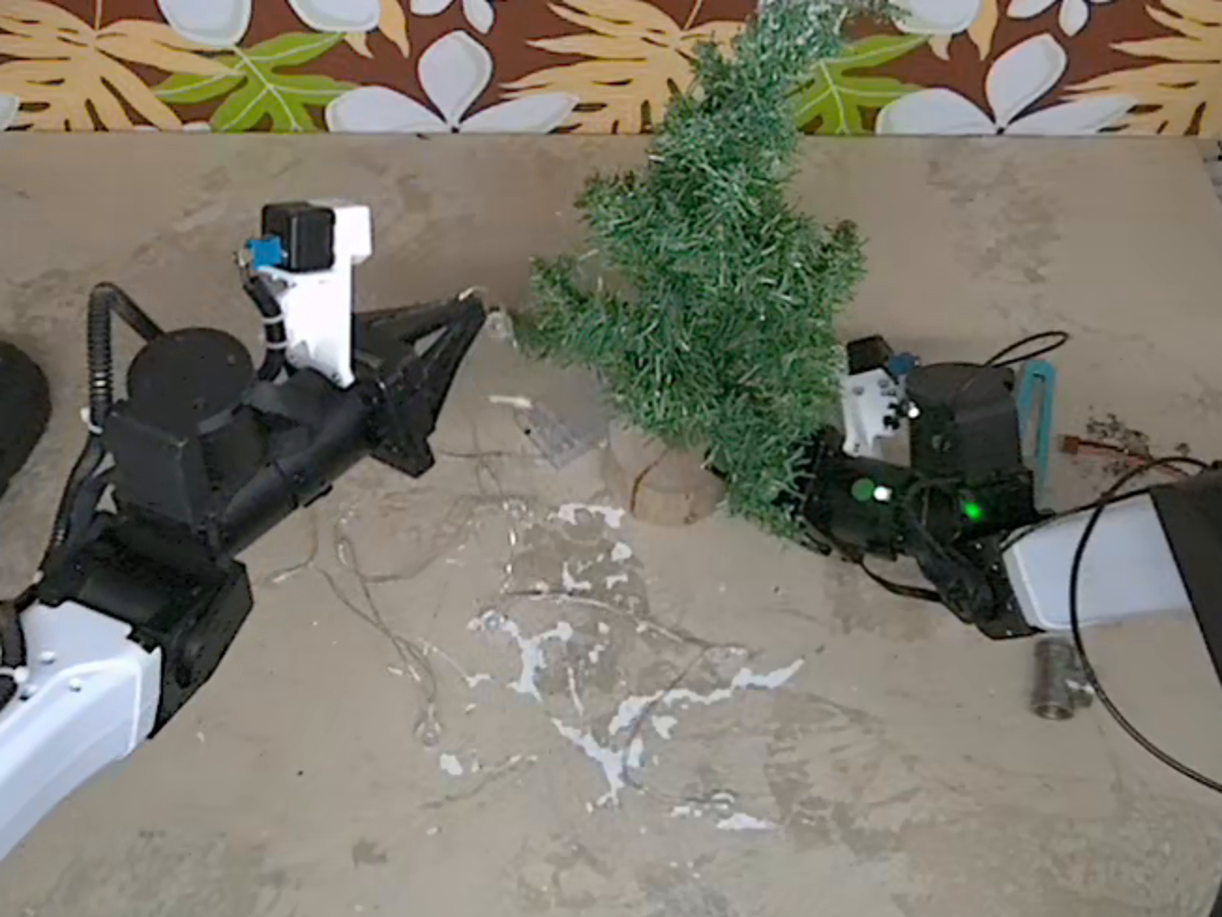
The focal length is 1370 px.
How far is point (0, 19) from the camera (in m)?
1.165
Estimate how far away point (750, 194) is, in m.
0.711
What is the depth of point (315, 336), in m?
0.697
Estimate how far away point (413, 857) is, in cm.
85.4
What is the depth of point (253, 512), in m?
0.668
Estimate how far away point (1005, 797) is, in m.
0.876
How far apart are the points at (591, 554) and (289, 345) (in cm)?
37.3
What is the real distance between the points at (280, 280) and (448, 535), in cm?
36.6
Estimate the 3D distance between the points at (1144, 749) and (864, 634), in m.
0.414
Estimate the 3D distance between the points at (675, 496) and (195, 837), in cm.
38.4
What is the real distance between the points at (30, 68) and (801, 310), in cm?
75.5
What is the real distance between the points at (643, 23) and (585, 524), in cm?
43.3
